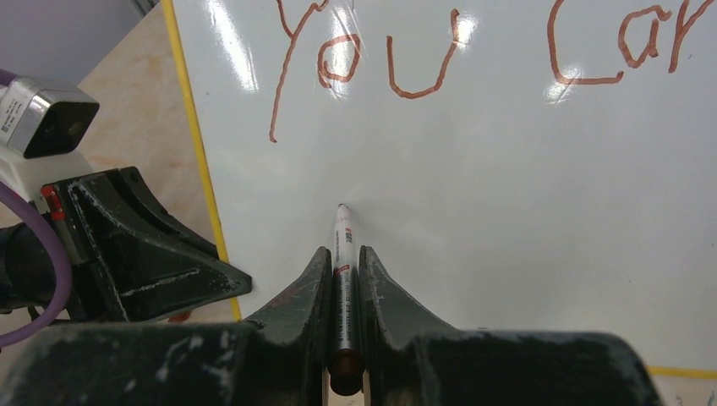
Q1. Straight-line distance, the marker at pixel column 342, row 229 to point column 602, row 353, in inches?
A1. 5.9 inches or so.

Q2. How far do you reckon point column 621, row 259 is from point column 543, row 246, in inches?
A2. 1.7 inches

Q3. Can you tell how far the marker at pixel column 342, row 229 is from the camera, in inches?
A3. I'd say 7.1 inches.

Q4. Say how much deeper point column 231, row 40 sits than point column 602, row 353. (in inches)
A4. It's 6.3 inches deeper.

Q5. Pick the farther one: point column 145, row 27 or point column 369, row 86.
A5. Point column 145, row 27 is the farther one.

